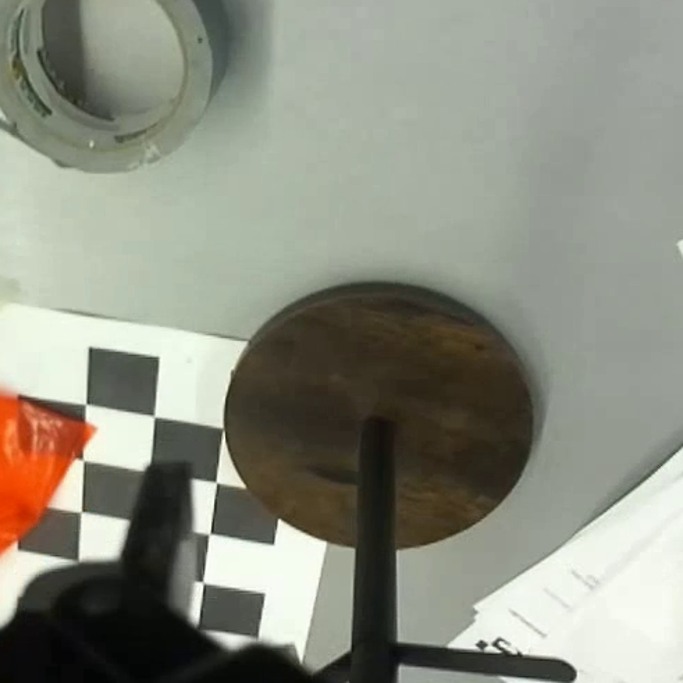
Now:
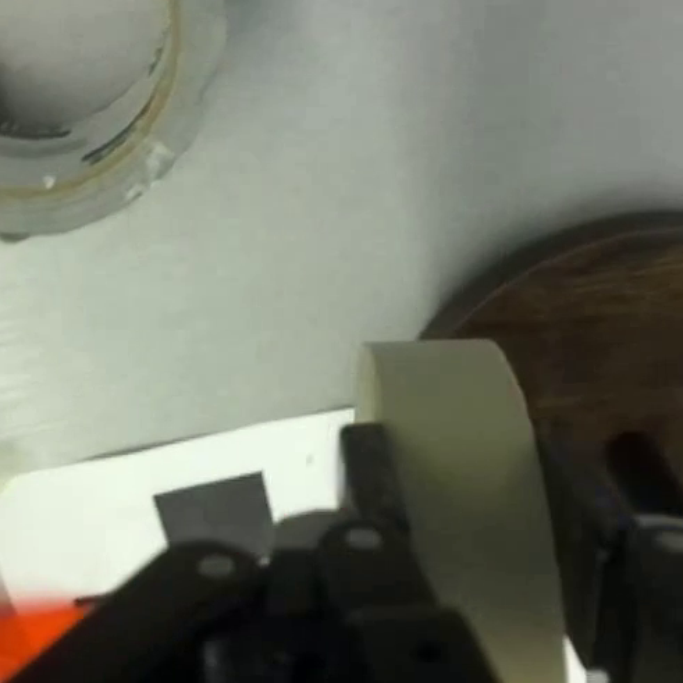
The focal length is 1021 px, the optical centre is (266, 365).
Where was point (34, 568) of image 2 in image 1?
[0, 365]
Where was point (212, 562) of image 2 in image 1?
on the gripper
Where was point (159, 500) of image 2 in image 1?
[91, 351]
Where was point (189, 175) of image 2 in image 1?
[173, 167]
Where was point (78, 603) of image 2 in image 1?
[19, 398]
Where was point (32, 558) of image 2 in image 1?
[2, 358]
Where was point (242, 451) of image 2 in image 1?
[151, 340]
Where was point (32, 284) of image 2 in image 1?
[63, 194]
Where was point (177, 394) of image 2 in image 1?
[123, 290]
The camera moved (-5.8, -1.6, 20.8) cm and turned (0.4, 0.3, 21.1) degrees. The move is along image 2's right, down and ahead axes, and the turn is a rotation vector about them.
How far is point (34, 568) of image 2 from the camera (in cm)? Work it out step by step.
Same point in image 1: (0, 365)
Lens distortion: small
With the camera's turn undone = (0, 365) rotated by (-0.4, -0.3, -21.1) degrees = (13, 469)
Disparity in y = 469 - 568 = -99 px
Pixels from centre = 469 - 365 = 104 px
Depth = (focal length × move down - pixels from centre × move ahead) / disparity = (1021 × (-1.6) - 104 × 20.8) / (-99) = (-1633.6 - 2163.2) / (-99) = -3796.8 / (-99) = 38.4 cm
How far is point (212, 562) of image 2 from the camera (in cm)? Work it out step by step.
Same point in image 1: it moves with the camera, so can't triangulate
Depth by eye ≈ 12.1 cm
